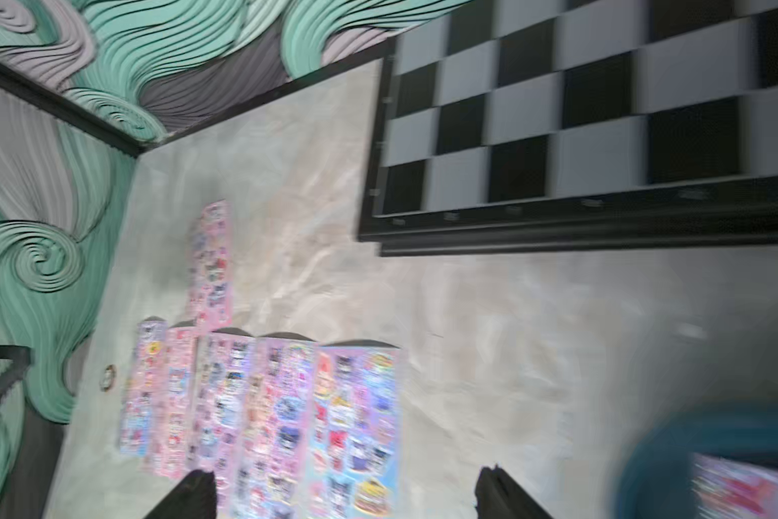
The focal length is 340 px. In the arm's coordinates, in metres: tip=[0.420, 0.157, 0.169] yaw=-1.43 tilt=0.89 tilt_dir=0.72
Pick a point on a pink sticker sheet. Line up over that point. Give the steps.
Pink sticker sheet: at (210, 297)
Spot straight below the gripper: (479, 427)
Offset right in the picture: about -0.307 m
Offset up in the picture: about 0.121 m
Picture right, in the arm's axes = (cos(yaw), sin(yaw)) = (cos(-1.43), sin(-1.43)) = (0.140, -0.990)
Picture up, in the arm's axes = (-sin(yaw), cos(yaw)) = (0.990, 0.140)
Move = offset right * picture right + offset up * picture up = -0.307 * (0.140, -0.990) + 0.121 * (0.990, 0.140) = (0.077, 0.321) m
New position = tip + move = (0.420, 0.157) + (0.077, 0.321) = (0.497, 0.478) m
Distance to move = sqrt(0.077^2 + 0.321^2) = 0.330 m
Lined up before moving (within 0.02 m)? 0.330 >= 0.02, so no
